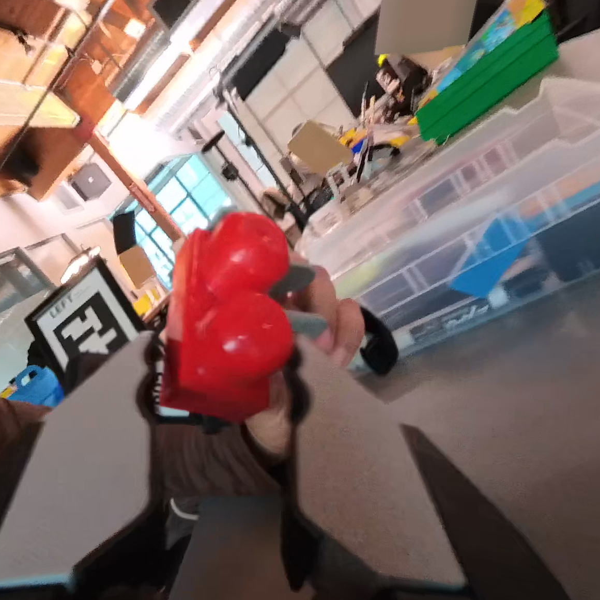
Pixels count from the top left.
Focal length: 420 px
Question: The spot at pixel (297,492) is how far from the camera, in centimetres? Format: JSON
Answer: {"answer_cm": 7.2}

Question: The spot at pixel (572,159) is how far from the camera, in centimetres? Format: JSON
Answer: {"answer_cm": 30.9}

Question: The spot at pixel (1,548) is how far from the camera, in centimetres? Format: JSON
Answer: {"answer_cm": 5.2}

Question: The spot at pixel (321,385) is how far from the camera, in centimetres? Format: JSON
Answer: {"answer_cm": 10.6}

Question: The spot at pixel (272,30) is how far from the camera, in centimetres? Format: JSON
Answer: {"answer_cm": 162.7}

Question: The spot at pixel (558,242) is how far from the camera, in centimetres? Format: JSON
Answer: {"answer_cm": 33.5}

